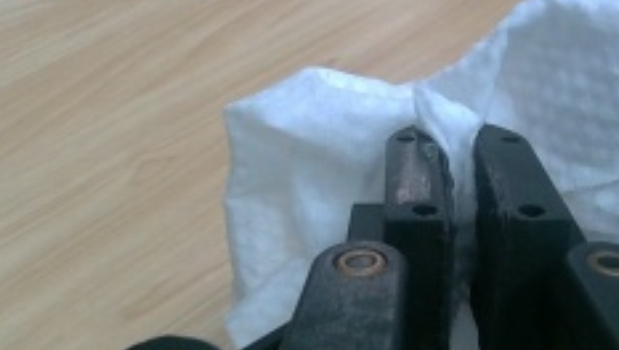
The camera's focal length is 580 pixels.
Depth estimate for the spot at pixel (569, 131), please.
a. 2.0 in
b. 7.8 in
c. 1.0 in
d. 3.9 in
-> d. 3.9 in
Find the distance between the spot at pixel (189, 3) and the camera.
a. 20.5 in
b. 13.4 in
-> b. 13.4 in
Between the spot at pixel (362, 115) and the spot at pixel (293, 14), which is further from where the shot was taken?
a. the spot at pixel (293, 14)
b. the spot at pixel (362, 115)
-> a. the spot at pixel (293, 14)
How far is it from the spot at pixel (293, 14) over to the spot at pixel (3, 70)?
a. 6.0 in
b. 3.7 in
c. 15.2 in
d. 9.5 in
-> a. 6.0 in
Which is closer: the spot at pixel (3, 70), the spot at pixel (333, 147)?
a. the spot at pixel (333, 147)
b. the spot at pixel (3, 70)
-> a. the spot at pixel (333, 147)
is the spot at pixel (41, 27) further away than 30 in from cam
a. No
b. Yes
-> a. No
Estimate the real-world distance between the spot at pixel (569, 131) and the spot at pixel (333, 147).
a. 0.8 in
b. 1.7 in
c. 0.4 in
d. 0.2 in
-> b. 1.7 in
